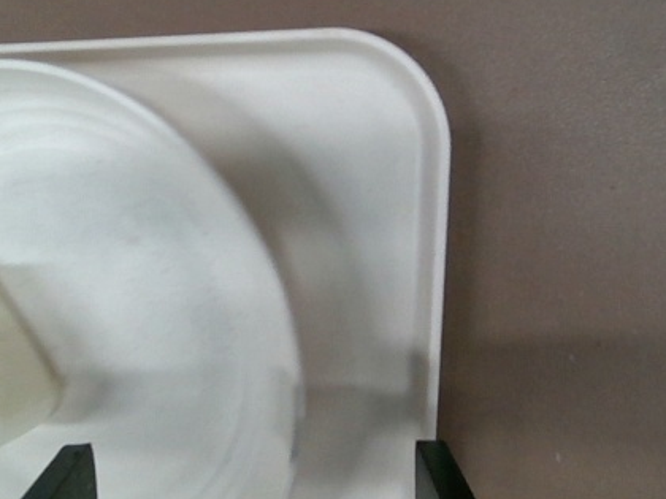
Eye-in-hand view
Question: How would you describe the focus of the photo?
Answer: The photo is somewhat blurry, with soft edges and little fine detail.

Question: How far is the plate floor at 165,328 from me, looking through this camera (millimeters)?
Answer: Approximately 205mm.

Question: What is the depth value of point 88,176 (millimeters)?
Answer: Approximately 201mm.

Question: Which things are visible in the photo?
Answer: A round plate, a tray beneath it, a partly visible pale object on the plate, a flat surface and two dark gripper tips are visible.

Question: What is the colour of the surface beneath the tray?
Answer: The surface beneath the tray is brown.

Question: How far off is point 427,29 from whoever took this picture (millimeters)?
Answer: Approximately 176mm.

